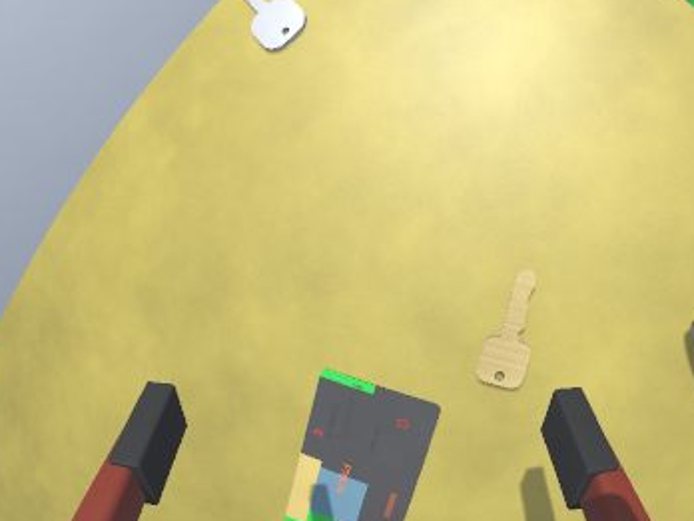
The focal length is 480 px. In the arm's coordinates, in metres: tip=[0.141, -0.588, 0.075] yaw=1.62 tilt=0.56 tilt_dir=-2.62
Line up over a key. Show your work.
Key: at (507, 344)
Spot straight below the gripper: (431, 341)
Error right in the image ≈ 0.030 m
Error up in the image ≈ 0.000 m
Image right, in the arm's axes = (cos(yaw), sin(yaw)) = (cos(1.62), sin(1.62)) = (-0.049, 0.999)
Image up, in the arm's axes = (-sin(yaw), cos(yaw)) = (-0.999, -0.049)
Move = error right × image right + error up × image up = 0.030 × (-0.049, 0.999) + 0.000 × (-0.999, -0.049) = (-0.001, 0.030) m
New position = tip + move = (0.141, -0.588) + (-0.001, 0.030) = (0.140, -0.558) m
Length of the move = √((-0.001)² + 0.030²) = 0.030 m
Lined up to begin with (within 0.02 m)? 0.030 ≥ 0.02, so no
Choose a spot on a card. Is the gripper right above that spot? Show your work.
Card: at (359, 464)
Spot straight below the gripper: (431, 341)
Error right in the image ≈ -0.030 m
Error up in the image ≈ -0.058 m
Image right, in the arm's axes = (cos(yaw), sin(yaw)) = (cos(1.62), sin(1.62)) = (-0.049, 0.999)
Image up, in the arm's axes = (-sin(yaw), cos(yaw)) = (-0.999, -0.049)
Move = error right × image right + error up × image up = -0.030 × (-0.049, 0.999) + (-0.058) × (-0.999, -0.049) = (0.059, -0.027) m
New position = tip + move = (0.141, -0.588) + (0.059, -0.027) = (0.200, -0.615) m
Length of the move = √(0.059² + (-0.027)²) = 0.065 m
Lined up (within 0.02 m)? 0.065 ≥ 0.02, so no
